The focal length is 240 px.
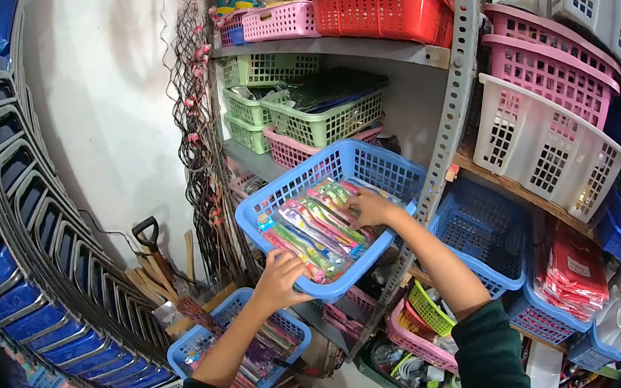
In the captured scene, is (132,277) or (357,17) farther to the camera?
(132,277)

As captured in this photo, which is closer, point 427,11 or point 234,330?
point 427,11

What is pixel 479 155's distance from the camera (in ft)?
1.142

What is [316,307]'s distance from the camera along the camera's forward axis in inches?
52.24

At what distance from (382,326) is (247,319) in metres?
0.690

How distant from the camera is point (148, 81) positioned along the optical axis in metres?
0.712

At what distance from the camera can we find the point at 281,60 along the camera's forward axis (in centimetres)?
79.9

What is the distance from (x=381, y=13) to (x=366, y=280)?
862 mm

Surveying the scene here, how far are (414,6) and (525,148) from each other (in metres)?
0.291

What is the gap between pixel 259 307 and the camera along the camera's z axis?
36.2 centimetres

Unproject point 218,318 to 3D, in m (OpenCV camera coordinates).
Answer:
(-0.311, 0.429, 0.685)

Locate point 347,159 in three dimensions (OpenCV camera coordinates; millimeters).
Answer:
(111, -104, 705)

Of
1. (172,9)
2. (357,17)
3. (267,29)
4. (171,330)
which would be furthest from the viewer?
(171,330)

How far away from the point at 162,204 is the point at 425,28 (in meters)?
1.233

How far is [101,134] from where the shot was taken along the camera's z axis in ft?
2.230

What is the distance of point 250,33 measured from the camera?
0.510 m

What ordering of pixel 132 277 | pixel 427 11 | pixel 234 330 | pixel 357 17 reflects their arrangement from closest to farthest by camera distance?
1. pixel 427 11
2. pixel 357 17
3. pixel 234 330
4. pixel 132 277

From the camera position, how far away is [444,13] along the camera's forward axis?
278mm

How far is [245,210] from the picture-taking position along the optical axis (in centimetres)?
52.9

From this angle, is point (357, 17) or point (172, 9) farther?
point (172, 9)

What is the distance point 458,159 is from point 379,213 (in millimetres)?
188

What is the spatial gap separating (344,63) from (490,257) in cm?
92.7

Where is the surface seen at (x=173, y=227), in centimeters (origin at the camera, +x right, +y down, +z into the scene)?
(-74.0, 19.0, 112.4)
